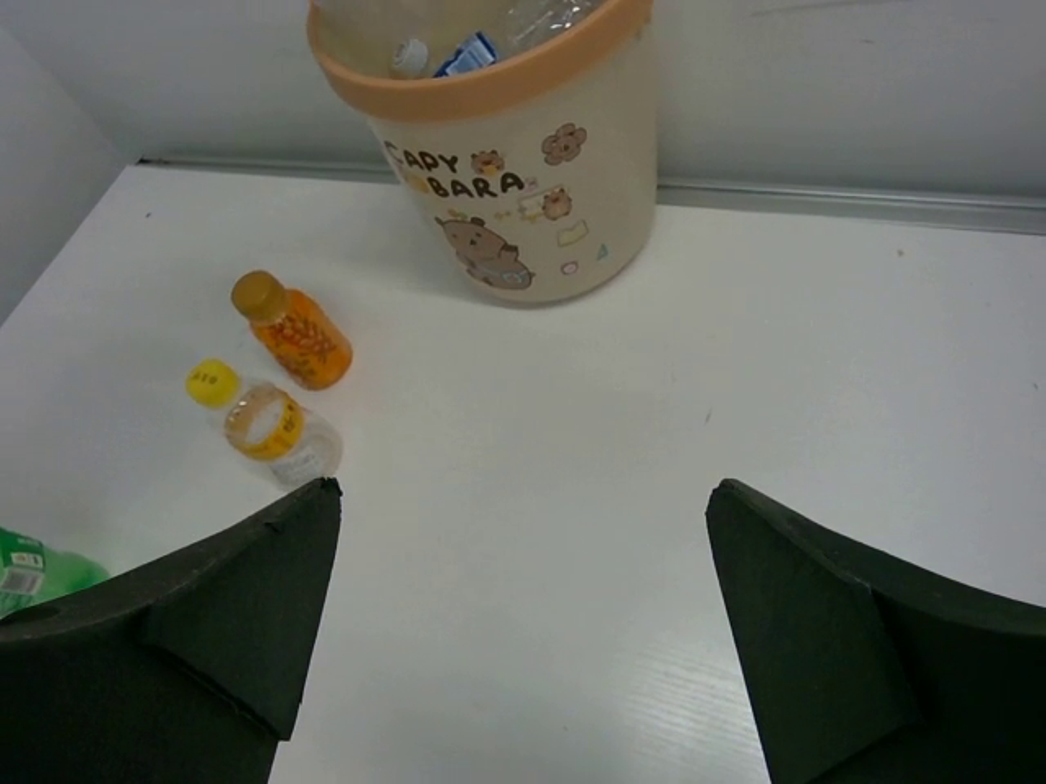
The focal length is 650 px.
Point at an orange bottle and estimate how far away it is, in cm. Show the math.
Pixel: (291, 325)
Edges: (247, 274), (337, 378)
Span in the image = √((337 - 247)² + (378 - 274)²) = 138 px
Actual span ≈ 12.0 cm
Distance from the camera = focal length · actual span / span in the image = 650 · 12.0 / 138 = 56.5 cm
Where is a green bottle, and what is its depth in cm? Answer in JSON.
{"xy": [38, 575], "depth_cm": 48.7}
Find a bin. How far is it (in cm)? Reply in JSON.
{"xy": [525, 155], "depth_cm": 42.1}
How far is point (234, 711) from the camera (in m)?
0.095
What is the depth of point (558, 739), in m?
0.417
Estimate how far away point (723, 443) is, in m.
0.486
